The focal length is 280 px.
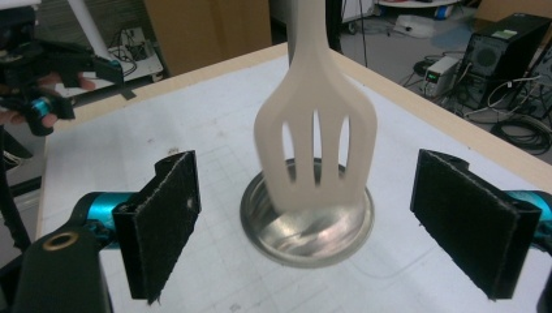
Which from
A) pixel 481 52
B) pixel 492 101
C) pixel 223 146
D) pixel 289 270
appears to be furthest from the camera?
pixel 492 101

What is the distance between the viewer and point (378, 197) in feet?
1.047

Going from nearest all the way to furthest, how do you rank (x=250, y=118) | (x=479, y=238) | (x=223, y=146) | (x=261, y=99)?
(x=479, y=238) → (x=223, y=146) → (x=250, y=118) → (x=261, y=99)

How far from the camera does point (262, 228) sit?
0.299 meters

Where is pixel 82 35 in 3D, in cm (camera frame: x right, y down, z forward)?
(-148.0, -91.9, 215.0)

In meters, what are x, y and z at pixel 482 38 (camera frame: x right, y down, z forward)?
(0.964, -0.548, 1.312)

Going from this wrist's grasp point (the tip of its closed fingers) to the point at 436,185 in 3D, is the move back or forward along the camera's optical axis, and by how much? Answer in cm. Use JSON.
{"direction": "back", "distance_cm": 2.5}

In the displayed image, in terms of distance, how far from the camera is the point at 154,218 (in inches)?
2.80

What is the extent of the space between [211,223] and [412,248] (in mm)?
207

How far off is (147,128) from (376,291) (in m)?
0.396

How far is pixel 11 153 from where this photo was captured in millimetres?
1388

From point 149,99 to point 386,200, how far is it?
0.439 metres

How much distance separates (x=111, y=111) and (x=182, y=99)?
145mm

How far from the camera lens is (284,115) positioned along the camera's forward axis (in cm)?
17.1

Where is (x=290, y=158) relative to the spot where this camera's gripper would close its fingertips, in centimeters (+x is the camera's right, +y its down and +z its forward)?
(1.1, -0.3, 26.2)

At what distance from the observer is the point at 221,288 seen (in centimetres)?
25.9

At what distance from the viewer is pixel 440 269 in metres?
0.256

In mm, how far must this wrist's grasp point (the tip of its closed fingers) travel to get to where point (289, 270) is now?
185

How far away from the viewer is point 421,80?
174.5cm

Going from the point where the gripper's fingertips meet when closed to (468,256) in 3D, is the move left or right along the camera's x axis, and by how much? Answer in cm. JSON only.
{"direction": "right", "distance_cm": 4.2}

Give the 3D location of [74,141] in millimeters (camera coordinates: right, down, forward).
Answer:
(-320, -23, 447)

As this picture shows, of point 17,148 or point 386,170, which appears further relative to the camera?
point 17,148

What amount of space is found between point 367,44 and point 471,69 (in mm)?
938

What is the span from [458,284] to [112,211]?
0.285m

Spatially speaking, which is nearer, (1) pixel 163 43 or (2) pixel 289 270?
(2) pixel 289 270

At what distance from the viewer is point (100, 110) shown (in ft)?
1.758

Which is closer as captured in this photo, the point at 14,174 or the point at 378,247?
the point at 378,247
